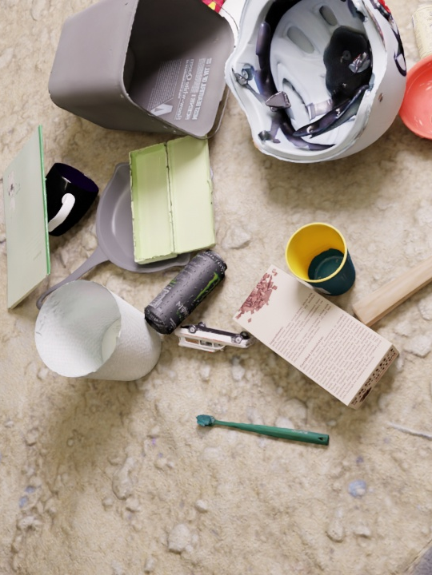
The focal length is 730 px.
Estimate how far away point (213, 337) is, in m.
1.032
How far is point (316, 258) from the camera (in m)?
0.928
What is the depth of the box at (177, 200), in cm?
110.8
